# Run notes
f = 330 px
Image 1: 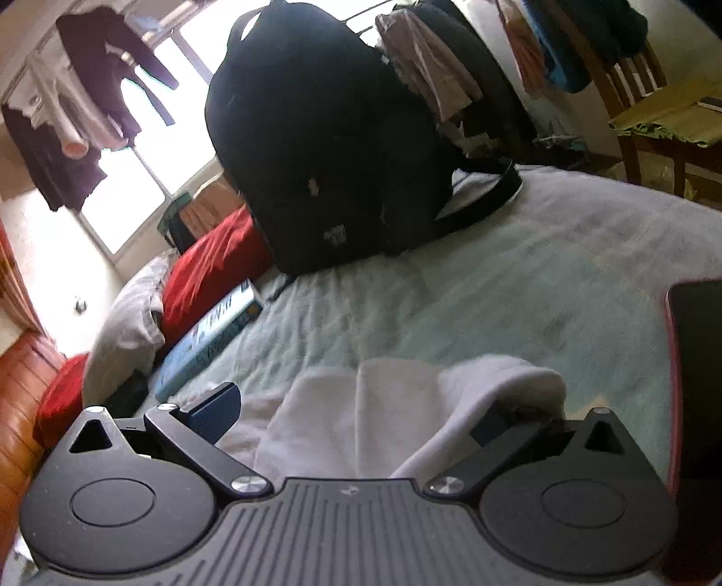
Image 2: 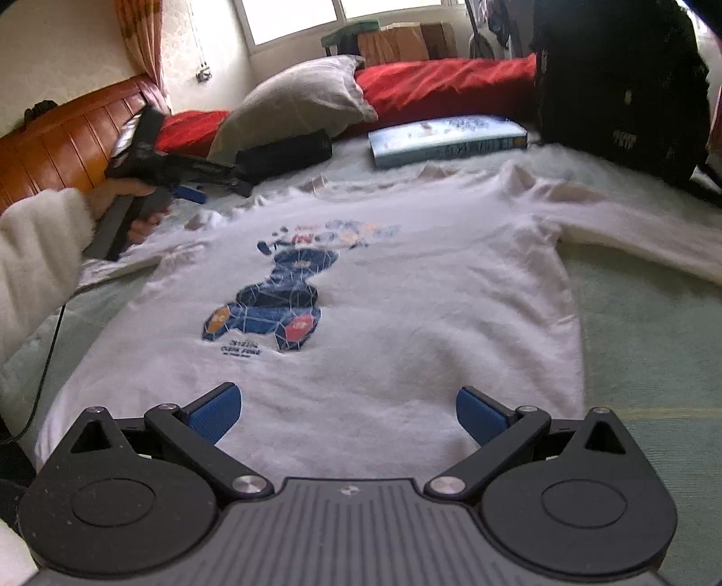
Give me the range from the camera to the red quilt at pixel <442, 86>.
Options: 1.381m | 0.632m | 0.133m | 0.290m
0.632m
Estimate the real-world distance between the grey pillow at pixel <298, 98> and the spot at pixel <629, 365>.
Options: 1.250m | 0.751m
0.751m
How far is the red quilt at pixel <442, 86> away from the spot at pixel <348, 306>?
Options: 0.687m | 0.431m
0.687m
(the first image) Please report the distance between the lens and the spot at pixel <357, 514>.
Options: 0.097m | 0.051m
0.051m
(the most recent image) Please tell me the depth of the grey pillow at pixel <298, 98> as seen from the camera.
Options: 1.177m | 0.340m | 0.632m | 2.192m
0.632m
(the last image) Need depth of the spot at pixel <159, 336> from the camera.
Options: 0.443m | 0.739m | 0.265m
0.265m
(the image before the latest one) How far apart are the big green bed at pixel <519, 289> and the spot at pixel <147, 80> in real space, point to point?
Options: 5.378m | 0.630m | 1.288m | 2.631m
2.631m
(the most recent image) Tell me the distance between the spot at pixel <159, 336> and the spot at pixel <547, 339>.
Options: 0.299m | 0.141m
0.299m
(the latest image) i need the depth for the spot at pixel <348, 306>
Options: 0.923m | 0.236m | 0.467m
0.236m
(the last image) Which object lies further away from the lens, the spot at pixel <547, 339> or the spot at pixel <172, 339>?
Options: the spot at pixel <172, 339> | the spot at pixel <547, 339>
the spot at pixel <172, 339>
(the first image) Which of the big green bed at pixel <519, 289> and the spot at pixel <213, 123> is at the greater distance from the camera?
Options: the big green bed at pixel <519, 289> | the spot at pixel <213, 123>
the spot at pixel <213, 123>
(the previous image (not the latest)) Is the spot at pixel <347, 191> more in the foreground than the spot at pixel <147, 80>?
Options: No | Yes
Yes
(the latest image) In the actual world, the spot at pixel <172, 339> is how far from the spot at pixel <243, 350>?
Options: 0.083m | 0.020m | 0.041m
0.083m
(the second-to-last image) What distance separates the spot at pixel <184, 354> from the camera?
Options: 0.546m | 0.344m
0.546m
